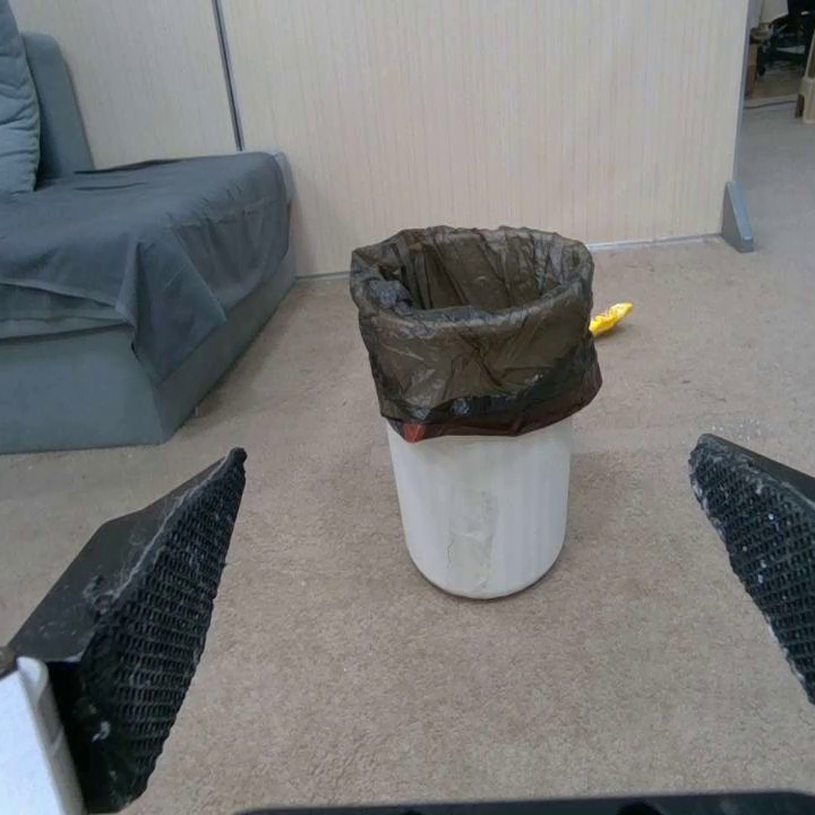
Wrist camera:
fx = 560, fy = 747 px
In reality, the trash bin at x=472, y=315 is 19 centimeters wide.
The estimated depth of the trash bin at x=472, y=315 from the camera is 47 centimeters.
